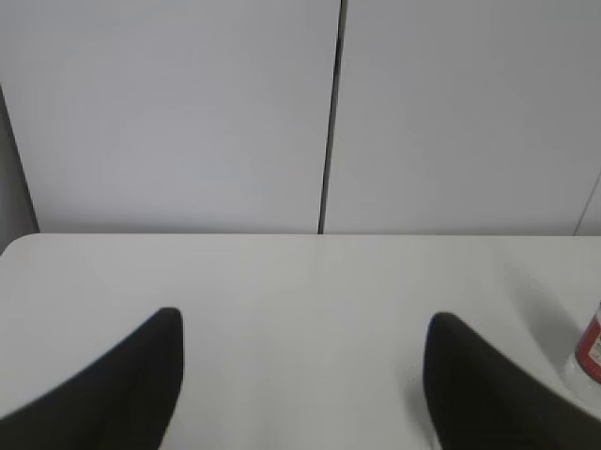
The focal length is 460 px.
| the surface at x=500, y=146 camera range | 62.1 cm |
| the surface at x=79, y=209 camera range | 63.8 cm |
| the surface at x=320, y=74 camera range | 55.5 cm |
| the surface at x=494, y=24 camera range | 53.7 cm |
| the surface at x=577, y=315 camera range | 54.5 cm |
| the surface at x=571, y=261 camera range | 63.4 cm |
